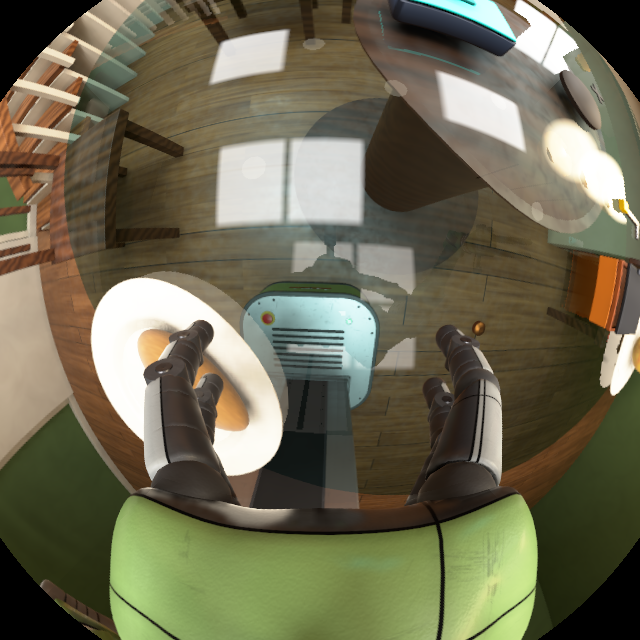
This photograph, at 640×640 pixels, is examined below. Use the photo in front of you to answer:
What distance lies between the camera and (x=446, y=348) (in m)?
0.11

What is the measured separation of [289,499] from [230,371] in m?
0.34

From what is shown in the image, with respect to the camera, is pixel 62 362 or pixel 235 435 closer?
pixel 235 435

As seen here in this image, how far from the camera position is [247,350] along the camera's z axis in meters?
0.18

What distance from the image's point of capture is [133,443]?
57.32 inches

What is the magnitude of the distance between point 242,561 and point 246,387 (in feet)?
0.60

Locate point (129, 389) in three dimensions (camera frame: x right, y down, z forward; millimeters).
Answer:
(-243, 89, 218)

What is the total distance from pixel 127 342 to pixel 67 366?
2.47 meters

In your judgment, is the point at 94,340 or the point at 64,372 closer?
the point at 94,340

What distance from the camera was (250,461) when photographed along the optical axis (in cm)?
22.5

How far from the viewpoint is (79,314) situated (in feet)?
3.43

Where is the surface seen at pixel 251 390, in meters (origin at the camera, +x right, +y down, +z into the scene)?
(-0.059, 0.061, 0.190)

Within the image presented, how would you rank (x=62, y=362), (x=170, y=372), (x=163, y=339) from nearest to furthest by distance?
(x=170, y=372)
(x=163, y=339)
(x=62, y=362)

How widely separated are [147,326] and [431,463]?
0.24 meters

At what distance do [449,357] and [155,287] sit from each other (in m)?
0.21

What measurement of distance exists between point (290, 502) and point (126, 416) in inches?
12.76

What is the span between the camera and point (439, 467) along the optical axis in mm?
44

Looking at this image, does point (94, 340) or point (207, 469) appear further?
point (94, 340)

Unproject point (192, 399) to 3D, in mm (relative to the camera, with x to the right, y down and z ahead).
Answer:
(-40, 25, 63)

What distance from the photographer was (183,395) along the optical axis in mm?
60

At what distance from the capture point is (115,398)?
21.5cm

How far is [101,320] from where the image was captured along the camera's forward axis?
0.18 meters

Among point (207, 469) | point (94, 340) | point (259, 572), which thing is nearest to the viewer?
point (259, 572)
